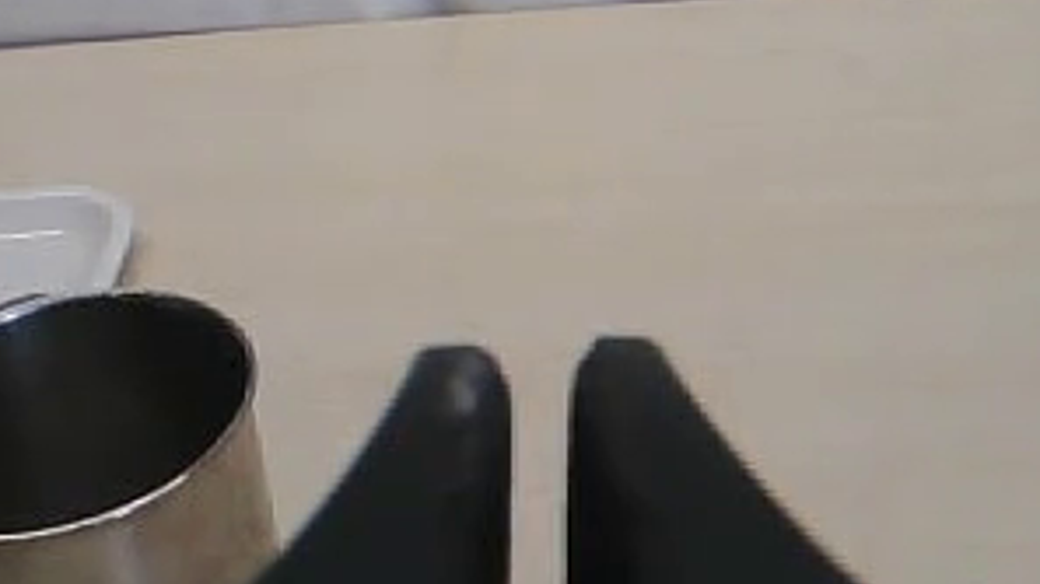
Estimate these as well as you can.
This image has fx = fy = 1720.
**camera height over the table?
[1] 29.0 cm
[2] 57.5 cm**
1

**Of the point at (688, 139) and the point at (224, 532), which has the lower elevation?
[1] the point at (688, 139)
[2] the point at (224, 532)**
1

